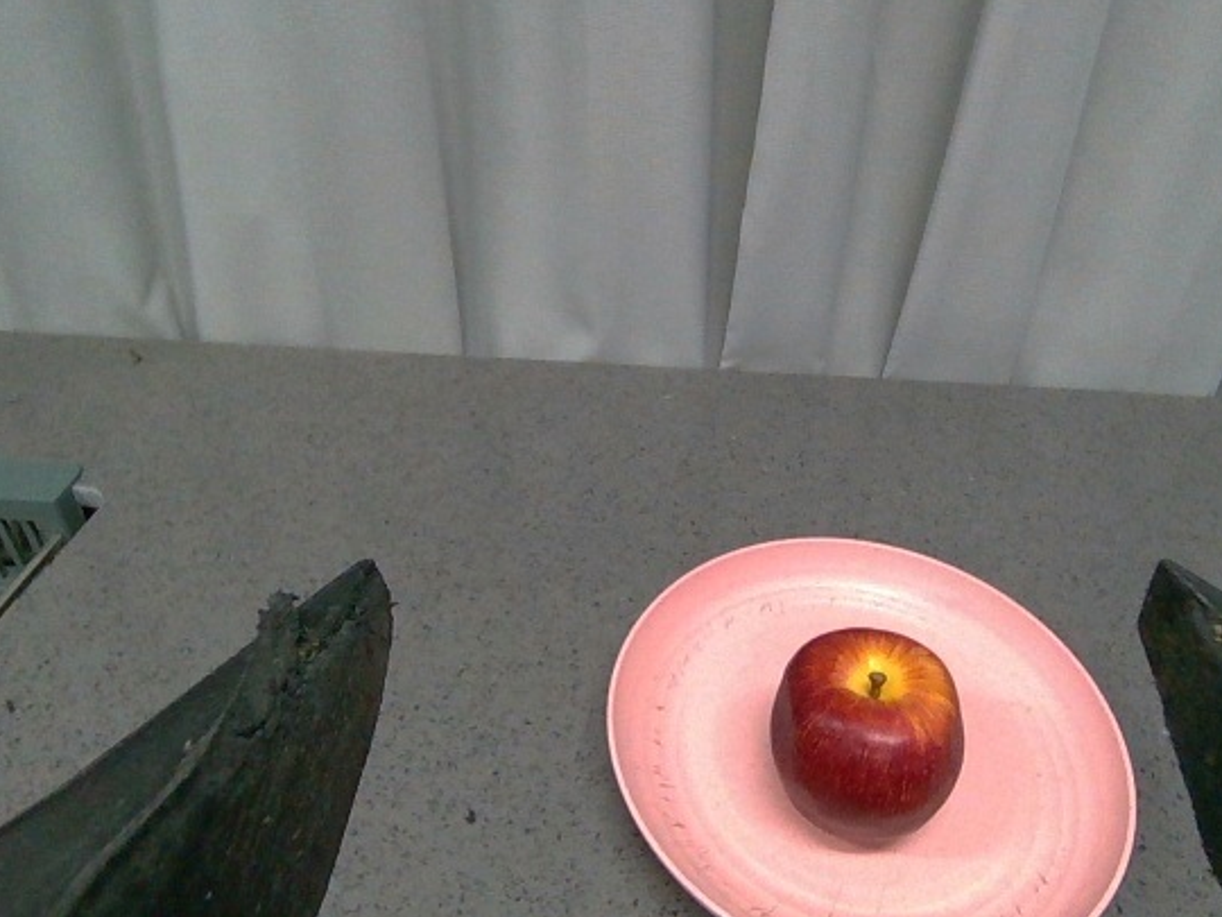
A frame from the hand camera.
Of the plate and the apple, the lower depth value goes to the apple.
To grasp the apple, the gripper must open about 0.074 metres.
